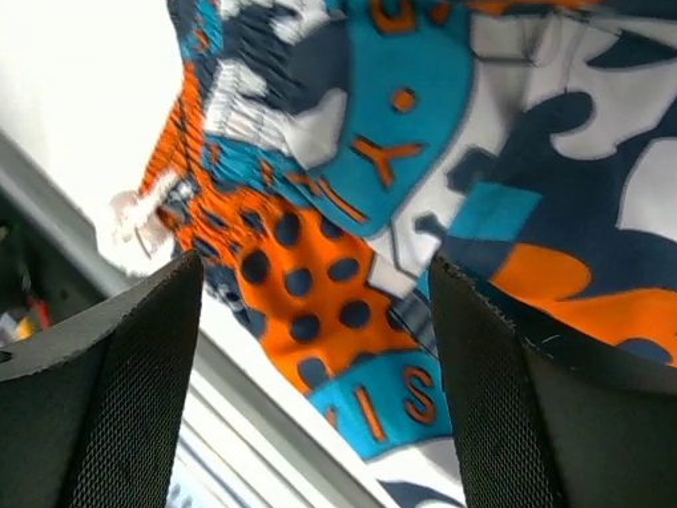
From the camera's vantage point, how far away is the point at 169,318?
0.113 m

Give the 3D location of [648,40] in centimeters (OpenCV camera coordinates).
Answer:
(7.8, -5.4, 13.1)

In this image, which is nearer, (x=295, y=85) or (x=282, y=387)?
(x=295, y=85)

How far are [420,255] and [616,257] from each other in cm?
5.9

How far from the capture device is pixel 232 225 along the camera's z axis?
0.186 meters

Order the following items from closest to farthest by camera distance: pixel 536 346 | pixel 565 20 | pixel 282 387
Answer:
pixel 536 346 → pixel 565 20 → pixel 282 387

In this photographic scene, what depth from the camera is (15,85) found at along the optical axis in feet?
0.889

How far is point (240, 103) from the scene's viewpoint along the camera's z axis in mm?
159

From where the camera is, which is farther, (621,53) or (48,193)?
(48,193)

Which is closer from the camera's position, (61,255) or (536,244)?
(536,244)

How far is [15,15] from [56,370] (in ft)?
0.860

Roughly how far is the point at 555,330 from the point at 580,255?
0.078 meters

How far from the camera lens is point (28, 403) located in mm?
63

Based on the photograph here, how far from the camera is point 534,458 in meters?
0.080

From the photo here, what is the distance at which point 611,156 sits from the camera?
0.146 meters

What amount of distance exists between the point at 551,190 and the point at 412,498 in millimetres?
121

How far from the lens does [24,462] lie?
0.207 feet

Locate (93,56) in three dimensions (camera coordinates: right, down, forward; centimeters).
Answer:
(-11.6, -9.4, 23.6)

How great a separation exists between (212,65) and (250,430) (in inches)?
7.53

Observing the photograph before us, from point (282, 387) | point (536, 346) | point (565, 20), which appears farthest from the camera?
point (282, 387)

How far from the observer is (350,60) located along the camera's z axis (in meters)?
0.142

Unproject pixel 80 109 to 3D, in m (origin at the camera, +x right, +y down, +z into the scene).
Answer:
(-0.130, -0.073, 0.253)

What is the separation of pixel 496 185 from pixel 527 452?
93mm
